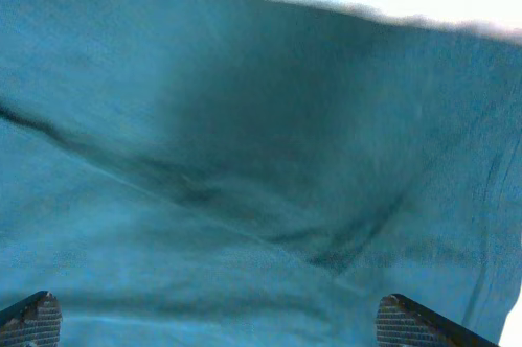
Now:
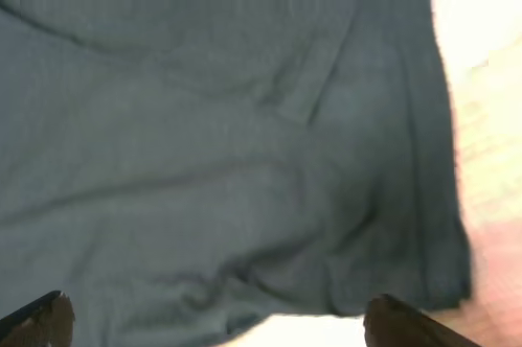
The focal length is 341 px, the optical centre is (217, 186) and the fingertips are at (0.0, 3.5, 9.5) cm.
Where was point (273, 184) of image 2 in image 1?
[306, 329]
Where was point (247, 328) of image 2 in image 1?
out of view
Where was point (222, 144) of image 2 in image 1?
[254, 286]
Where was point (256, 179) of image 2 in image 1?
[287, 321]
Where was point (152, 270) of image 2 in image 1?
out of view
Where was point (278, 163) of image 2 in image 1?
[315, 311]
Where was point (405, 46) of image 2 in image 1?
[490, 239]
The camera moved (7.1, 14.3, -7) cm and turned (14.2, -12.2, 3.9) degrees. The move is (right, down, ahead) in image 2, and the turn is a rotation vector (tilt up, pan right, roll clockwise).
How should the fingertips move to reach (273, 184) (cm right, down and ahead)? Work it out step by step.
Match in image 1: (306, 329)
Lens distortion: small
With the camera's turn undone = (306, 329) rotated by (-14.2, 12.2, -3.9) degrees = (428, 453)
Disparity in y = 453 - 184 = 269 px
Pixels from centre = 453 - 186 = 267 px
Depth = (focal length * move down - pixels from centre * move ahead) / disparity = (341 * 14.3 - 267 * (-7)) / 269 = (4876.3 - (-1869)) / 269 = 6745.3 / 269 = 25.1 cm
Right of the camera = (x - centre x) * depth / focal length = (273 - 217) * 25.1 / 341 = 4.1 cm
Down from the camera = (y - centre y) * depth / focal length = (184 - 186) * 25.1 / 341 = -0.1 cm
From the fingertips = (right, down, depth) - fingertips = (4.1, -0.1, 25.1) - (0.0, 3.5, 9.5) = (4.1, -3.6, 15.6) cm
Between the fingers? no
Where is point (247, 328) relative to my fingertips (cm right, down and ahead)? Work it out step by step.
Match in image 1: out of view, so can't triangulate
Depth by eye: about 28.7 cm
Right of the camera: about 2.5 cm
Down from the camera: about 12.1 cm
From the fingertips = (right, down, depth) - fingertips = (2.5, 12.1, 28.7) - (0.0, 3.5, 9.5) = (2.5, 8.6, 19.2) cm
Between the fingers? no
